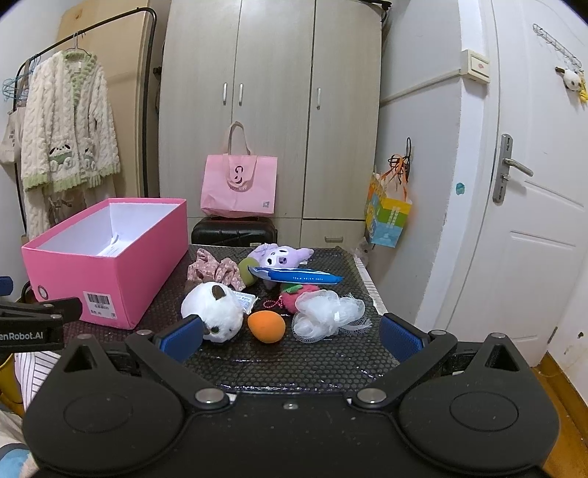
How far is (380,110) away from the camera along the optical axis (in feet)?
4.016

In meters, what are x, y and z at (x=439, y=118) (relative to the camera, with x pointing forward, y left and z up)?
(0.700, -0.477, 0.437)

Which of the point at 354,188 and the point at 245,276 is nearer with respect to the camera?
the point at 245,276

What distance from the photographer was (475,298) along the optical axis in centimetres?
80.7

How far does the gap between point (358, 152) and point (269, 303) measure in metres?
1.067

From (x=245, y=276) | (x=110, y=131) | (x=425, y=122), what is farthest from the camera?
(x=110, y=131)

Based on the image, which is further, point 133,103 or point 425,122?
point 133,103

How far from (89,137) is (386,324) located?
1384 mm

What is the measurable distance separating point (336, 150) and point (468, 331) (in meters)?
0.982

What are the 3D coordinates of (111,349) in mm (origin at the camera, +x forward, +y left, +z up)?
(75, 61, -32)

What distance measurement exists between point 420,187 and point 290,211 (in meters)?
0.642

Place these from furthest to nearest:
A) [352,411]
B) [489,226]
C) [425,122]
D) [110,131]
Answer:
[110,131] > [425,122] > [489,226] > [352,411]

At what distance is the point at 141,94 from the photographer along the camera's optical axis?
3.560ft

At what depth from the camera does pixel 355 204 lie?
53.01 inches

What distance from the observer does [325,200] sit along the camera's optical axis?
1315 millimetres

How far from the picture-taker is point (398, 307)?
100.8 centimetres

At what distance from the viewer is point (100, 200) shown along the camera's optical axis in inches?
45.75

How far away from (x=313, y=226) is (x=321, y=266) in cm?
85.3

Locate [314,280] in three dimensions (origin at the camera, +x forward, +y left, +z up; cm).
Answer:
(40.3, -3.7, -3.6)

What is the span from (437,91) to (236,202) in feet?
2.903

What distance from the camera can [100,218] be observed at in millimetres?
484

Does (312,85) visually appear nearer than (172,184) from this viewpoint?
Yes

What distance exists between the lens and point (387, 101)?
112.6 cm
